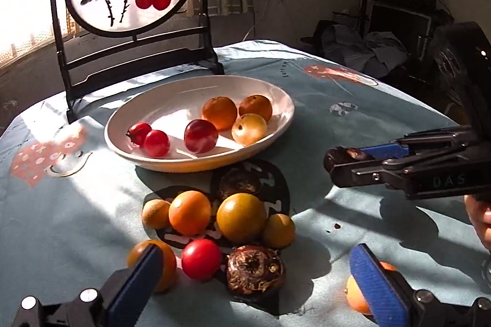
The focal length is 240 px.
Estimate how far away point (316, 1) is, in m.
1.202
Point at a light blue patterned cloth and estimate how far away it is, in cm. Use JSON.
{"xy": [58, 223], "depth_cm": 19.0}
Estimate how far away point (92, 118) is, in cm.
35.5
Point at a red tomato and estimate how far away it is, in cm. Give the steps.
Pixel: (200, 258)
Endpoints: (186, 244), (216, 274)
Apparent span = sqrt((216 - 186)^2 + (274 - 244)^2) = 42 px
Physical span ≈ 3.0 cm
Distance = focal length * physical span / apparent span = 240 * 3.0 / 42 = 17.1 cm
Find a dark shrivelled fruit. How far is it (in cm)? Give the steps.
Pixel: (255, 269)
Endpoints: (225, 272), (284, 269)
Apparent span = sqrt((284 - 225)^2 + (272 - 269)^2) = 59 px
Physical span ≈ 4.0 cm
Distance = focal length * physical span / apparent span = 240 * 4.0 / 59 = 16.3 cm
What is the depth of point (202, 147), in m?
0.255
